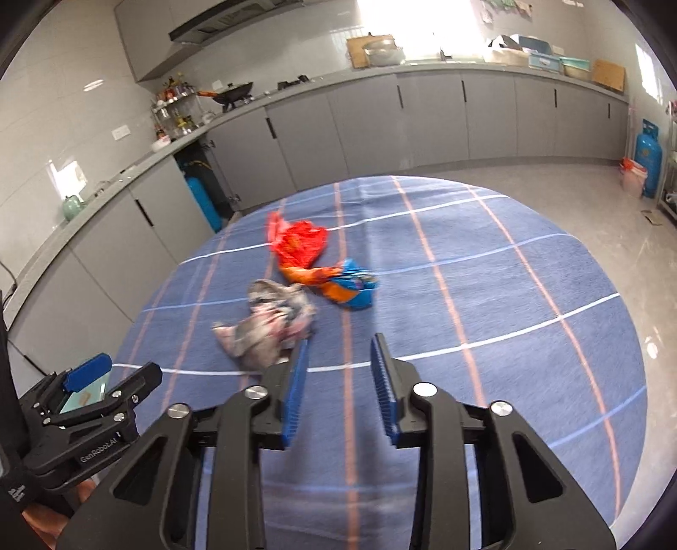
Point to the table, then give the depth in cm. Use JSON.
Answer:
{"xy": [508, 296], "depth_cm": 18.5}

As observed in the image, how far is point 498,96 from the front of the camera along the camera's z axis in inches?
44.48

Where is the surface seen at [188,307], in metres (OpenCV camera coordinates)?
(-0.181, 0.037, 0.287)

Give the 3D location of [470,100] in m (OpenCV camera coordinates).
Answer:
(0.853, -1.112, 1.191)

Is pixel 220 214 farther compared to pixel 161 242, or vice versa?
pixel 220 214

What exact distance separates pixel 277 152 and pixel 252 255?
1438mm

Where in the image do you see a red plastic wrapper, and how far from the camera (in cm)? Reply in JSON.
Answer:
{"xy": [301, 243], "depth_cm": 28.1}

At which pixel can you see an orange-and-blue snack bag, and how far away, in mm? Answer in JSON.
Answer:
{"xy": [343, 288], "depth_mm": 222}

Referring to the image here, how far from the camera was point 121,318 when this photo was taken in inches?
28.50

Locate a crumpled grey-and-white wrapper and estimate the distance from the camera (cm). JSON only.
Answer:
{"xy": [267, 326], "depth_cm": 17.9}

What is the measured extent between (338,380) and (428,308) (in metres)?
0.093

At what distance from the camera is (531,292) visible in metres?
0.178

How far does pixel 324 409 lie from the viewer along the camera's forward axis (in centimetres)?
16.9

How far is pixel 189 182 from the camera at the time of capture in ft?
4.573

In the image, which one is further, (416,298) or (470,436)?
(416,298)

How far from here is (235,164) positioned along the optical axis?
61.23 inches

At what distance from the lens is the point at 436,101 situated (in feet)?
4.043

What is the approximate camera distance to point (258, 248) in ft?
1.104

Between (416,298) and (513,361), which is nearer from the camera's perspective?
(513,361)

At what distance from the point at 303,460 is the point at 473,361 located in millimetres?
136

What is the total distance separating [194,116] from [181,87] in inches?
12.65
